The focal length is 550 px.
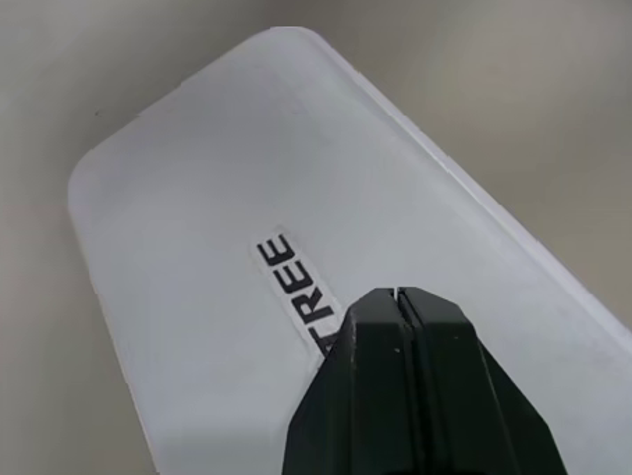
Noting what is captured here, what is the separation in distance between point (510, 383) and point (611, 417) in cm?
3.2

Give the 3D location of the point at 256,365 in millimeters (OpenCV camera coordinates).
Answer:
(-12, 26, 111)

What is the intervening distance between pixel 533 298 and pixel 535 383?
0.02 m

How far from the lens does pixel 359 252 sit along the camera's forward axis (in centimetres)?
11.5

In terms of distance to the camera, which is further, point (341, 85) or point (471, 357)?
point (341, 85)

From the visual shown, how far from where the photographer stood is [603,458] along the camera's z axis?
8.2 centimetres

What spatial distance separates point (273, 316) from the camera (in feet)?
0.38

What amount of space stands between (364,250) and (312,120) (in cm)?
4.3

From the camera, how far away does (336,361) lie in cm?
7.2

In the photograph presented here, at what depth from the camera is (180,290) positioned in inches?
5.16

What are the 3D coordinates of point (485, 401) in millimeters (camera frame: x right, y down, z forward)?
(20, 19, 62)

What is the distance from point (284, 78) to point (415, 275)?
2.92 inches

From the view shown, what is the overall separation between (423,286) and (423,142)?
0.04 m

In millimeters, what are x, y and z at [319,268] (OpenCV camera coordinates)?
(1, 7, 117)

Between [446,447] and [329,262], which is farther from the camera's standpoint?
[329,262]

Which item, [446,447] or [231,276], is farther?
[231,276]

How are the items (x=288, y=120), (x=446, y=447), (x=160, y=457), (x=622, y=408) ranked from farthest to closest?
(x=288, y=120), (x=160, y=457), (x=622, y=408), (x=446, y=447)

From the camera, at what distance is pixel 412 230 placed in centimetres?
11.5

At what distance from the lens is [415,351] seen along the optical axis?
0.229 feet

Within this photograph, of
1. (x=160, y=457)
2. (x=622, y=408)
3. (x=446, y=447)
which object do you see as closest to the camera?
(x=446, y=447)

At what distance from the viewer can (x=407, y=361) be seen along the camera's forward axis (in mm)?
69

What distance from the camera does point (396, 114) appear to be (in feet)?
0.45

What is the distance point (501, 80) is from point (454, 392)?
0.12 metres
